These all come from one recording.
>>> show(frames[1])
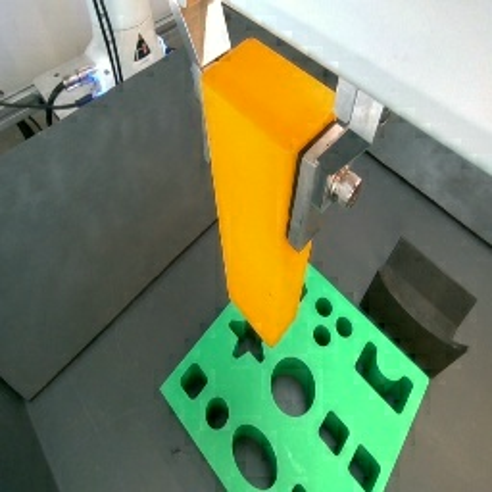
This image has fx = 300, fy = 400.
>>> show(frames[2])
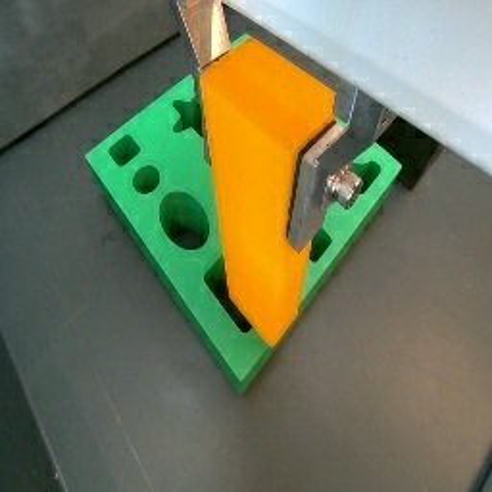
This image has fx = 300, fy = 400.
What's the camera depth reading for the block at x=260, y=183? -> It's 12.7cm away.
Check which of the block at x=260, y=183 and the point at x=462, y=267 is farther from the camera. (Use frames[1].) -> That would be the point at x=462, y=267.
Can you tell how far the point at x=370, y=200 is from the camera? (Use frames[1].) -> About 55.5cm.
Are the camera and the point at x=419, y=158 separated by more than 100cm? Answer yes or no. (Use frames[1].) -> No.
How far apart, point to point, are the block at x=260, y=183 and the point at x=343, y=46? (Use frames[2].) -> About 5.8cm, straight-line.
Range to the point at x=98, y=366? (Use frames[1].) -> I'd estimate 41.1cm.
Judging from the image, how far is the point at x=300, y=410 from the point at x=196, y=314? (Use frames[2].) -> Best guess: 11.2cm.
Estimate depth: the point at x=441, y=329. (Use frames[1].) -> The camera is 43.3cm from the point at x=441, y=329.
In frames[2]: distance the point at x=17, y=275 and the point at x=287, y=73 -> Somewhere around 31.9cm.
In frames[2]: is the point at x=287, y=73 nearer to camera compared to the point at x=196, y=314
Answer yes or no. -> Yes.
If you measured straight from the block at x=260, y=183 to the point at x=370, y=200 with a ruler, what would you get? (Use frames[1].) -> That's roughly 48.4cm.
